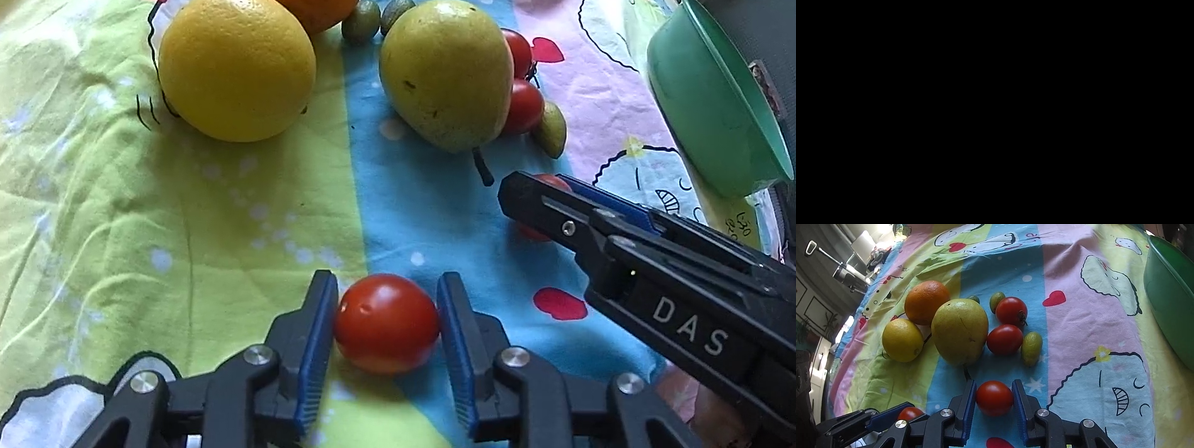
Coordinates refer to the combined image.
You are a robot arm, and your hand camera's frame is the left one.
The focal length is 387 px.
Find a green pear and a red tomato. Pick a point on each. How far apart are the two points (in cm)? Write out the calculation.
Green pear: pixel (444, 73), depth ≈ 13.0 cm
Red tomato: pixel (386, 323), depth ≈ 9.9 cm
Gap in the image plane ≈ 7.9 cm
Depth gap = 13.0 - 9.9 = 3.1 cm
Straight-line distance = √(gap in the image plane² + depth gap²) = √(7.9² + 3.1²) = 8.5 cm
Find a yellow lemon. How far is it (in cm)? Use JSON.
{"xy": [236, 64], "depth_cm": 10.4}
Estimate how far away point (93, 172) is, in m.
0.085
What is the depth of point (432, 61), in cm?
13.0
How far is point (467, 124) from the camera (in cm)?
13.8
